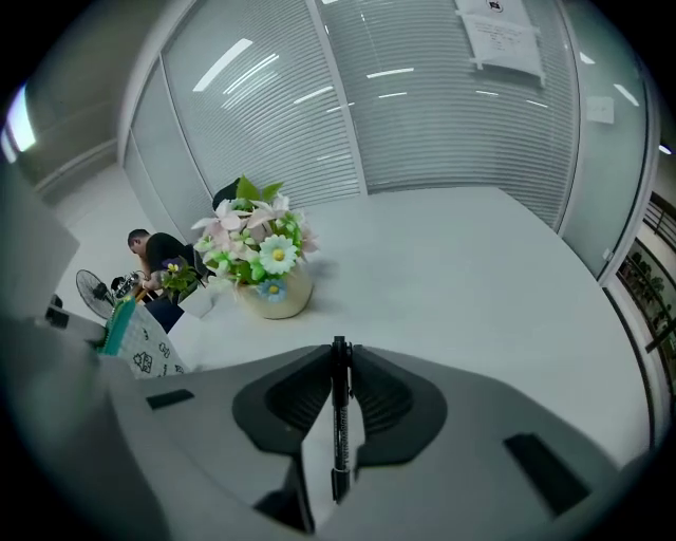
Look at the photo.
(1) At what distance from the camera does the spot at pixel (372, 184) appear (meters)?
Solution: 0.659 m
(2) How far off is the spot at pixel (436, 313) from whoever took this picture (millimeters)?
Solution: 195 mm
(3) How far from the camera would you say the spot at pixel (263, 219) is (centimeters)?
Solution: 18.0 cm
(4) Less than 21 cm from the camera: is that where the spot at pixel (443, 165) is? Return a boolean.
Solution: false
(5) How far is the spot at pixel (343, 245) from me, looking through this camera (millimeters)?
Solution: 392 mm
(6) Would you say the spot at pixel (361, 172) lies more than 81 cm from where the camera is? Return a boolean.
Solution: false
